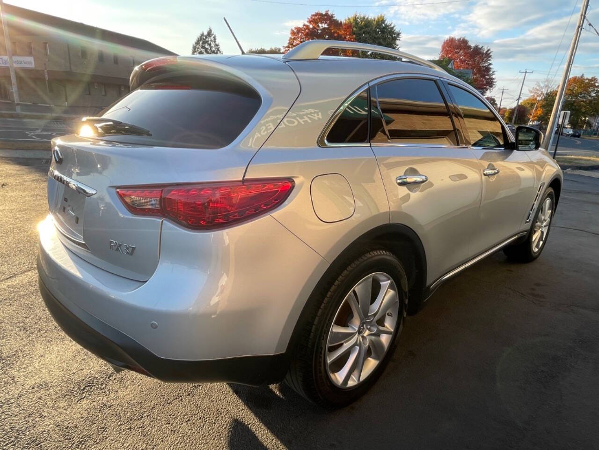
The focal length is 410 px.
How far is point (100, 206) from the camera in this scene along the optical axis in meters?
1.70

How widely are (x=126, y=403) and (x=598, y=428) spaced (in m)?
2.45

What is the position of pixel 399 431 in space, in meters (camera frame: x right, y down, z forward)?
(0.50, 1.03, 2.04)

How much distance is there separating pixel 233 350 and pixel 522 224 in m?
3.25

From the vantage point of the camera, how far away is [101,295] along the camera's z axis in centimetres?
165

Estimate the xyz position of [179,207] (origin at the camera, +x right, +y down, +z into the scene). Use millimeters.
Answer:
(-448, -65, 1517)

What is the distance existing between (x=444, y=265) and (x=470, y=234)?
37cm

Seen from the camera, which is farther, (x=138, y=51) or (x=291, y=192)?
(x=138, y=51)

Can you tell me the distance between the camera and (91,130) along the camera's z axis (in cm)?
207

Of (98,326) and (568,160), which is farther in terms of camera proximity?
(568,160)

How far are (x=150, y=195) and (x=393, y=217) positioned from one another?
1194 millimetres

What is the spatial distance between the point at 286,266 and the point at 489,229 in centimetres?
218

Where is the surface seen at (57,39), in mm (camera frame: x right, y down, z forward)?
(-24374, -18628, 40938)

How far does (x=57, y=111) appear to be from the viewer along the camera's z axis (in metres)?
31.8

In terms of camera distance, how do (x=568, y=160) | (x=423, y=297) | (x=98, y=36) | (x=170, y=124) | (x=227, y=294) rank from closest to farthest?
(x=227, y=294) < (x=170, y=124) < (x=423, y=297) < (x=568, y=160) < (x=98, y=36)

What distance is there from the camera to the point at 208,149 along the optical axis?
5.33ft

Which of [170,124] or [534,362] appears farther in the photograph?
[534,362]

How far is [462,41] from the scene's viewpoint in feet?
233

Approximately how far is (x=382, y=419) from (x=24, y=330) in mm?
2341

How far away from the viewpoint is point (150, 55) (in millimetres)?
50469

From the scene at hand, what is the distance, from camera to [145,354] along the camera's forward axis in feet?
5.19

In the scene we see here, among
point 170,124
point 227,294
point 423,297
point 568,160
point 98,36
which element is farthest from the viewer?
point 98,36

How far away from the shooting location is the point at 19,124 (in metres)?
19.5
